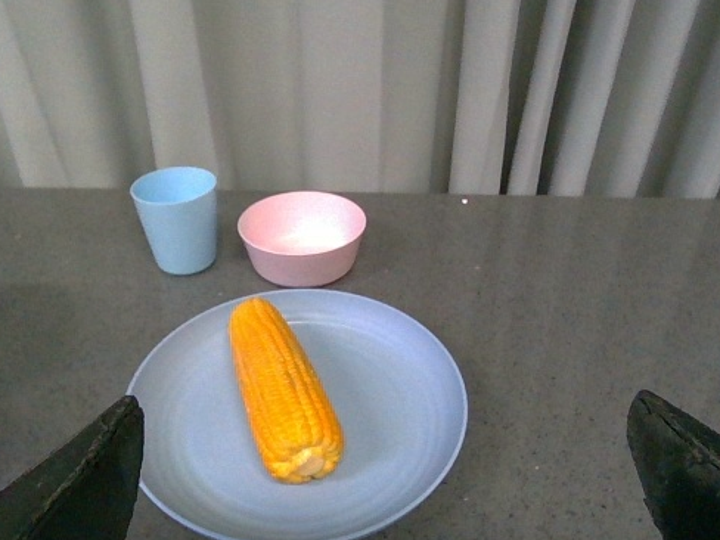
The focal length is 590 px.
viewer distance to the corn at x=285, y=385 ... 14 inches
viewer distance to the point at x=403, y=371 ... 17 inches
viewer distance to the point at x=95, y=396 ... 17 inches
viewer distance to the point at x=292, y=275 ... 21 inches
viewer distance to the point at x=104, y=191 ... 28 inches
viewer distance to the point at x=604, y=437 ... 16 inches
